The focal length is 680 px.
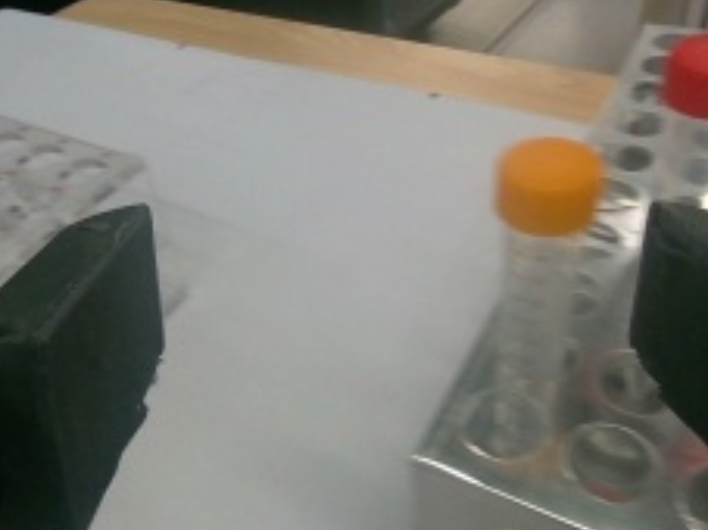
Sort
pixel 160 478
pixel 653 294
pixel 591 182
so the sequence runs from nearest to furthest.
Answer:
pixel 653 294, pixel 591 182, pixel 160 478

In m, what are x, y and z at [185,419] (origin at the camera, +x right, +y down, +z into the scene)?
(-0.062, 0.057, 0.250)

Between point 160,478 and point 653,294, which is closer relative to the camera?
point 653,294

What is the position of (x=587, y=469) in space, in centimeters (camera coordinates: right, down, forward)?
(5.0, 4.4, 14.5)

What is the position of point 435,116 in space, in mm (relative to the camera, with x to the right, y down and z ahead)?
(47, -86, 392)

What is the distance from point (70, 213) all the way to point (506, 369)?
154 mm

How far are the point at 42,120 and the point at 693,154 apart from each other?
388mm

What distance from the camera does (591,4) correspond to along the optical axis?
2.156 m

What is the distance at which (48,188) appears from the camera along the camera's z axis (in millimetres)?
242

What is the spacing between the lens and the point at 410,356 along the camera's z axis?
10.40 inches

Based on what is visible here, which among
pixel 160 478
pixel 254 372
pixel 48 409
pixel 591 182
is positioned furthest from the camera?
pixel 254 372

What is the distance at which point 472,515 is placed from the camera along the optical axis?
153mm

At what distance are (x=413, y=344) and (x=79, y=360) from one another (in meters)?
0.203

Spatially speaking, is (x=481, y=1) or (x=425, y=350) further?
(x=481, y=1)

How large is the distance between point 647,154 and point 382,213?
0.134m

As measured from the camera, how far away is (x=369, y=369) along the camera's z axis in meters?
0.261

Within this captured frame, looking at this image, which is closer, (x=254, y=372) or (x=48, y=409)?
(x=48, y=409)

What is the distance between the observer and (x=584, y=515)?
138 mm

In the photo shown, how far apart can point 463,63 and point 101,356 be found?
0.446 m

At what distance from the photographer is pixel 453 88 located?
45.8cm

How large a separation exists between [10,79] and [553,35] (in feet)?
6.010

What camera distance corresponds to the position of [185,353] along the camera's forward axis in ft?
0.899

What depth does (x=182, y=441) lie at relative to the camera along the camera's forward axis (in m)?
0.243
